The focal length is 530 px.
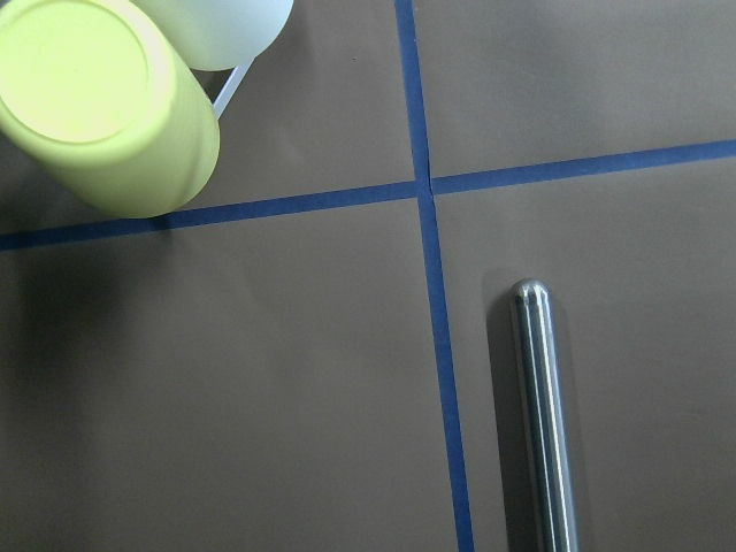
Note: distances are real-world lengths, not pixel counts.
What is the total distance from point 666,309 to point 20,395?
39.6 centimetres

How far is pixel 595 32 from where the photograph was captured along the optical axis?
0.989 feet

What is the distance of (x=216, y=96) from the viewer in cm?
31.1

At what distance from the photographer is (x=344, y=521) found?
331 mm

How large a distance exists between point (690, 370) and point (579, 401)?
2.65 inches

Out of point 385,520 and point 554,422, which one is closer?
point 554,422

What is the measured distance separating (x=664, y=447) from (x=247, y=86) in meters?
0.327

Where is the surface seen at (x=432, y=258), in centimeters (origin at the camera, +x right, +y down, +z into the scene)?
(3.8, -1.2, 31.7)

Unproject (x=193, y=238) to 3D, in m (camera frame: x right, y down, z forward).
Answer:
(-0.105, -0.024, 0.320)

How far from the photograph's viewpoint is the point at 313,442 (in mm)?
328

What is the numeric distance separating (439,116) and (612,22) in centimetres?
10.9

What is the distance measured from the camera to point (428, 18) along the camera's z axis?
0.999 feet

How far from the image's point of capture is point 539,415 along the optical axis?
12.05 inches

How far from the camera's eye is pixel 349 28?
307 millimetres

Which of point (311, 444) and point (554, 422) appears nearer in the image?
point (554, 422)

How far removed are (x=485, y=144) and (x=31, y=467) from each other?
1.126 feet

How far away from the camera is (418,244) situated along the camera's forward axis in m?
0.315

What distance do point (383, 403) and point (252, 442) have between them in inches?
3.32

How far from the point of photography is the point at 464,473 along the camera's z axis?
0.325 metres

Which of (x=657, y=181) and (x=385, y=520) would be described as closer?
(x=657, y=181)

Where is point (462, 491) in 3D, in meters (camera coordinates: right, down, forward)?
(0.057, 0.130, 0.326)
